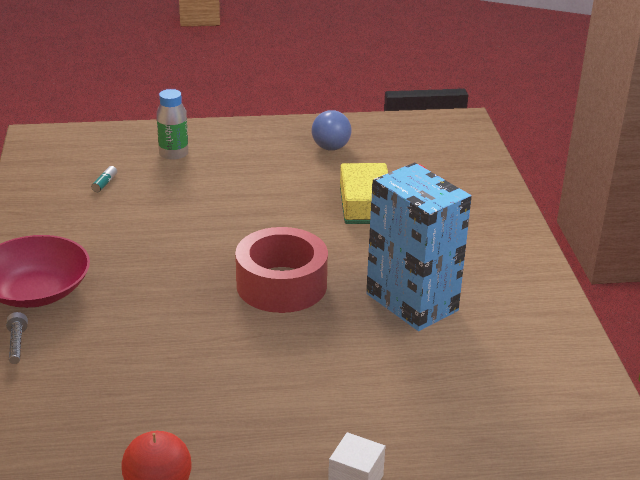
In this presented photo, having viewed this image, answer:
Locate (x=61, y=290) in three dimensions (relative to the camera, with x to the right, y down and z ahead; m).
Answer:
(-0.291, 0.057, 1.235)

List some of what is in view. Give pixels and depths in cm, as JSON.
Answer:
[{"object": "box", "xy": [417, 245], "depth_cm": 118.8}]

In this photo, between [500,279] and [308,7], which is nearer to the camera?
[500,279]

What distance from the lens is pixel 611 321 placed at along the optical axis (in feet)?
8.909

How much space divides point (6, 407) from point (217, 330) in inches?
9.62

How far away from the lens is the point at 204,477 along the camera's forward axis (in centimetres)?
104.8

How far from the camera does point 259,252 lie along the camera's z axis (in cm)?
131.6

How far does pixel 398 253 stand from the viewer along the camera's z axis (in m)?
1.220

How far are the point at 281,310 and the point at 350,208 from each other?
0.209 m

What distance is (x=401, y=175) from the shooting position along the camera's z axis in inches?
48.00

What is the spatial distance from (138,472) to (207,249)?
43.0cm

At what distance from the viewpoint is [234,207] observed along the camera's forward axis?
1.454m

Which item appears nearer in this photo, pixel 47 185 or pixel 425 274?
pixel 425 274

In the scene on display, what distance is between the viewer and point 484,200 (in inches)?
58.35

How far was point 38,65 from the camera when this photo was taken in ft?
12.746

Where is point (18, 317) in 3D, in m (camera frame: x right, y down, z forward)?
(-0.333, 0.086, 1.212)

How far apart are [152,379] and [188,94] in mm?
2646

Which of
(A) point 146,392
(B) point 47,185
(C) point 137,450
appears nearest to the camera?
(C) point 137,450
